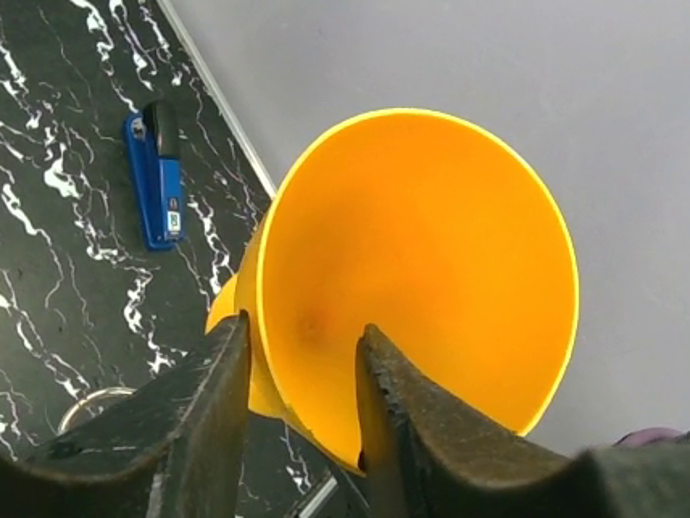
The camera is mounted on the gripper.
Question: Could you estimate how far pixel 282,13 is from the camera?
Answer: It's 72.5 cm away.

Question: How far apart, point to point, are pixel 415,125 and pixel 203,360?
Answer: My estimate is 7.9 cm.

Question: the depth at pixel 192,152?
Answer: Maybe 71.7 cm.

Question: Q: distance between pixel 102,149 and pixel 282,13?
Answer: They're about 26.2 cm apart.

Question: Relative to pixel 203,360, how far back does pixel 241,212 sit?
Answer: Around 62.9 cm deeper.

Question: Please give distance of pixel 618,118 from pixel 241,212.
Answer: Estimated: 41.0 cm.

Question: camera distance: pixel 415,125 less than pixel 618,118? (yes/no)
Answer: yes

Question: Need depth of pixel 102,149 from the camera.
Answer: Maybe 63.7 cm.

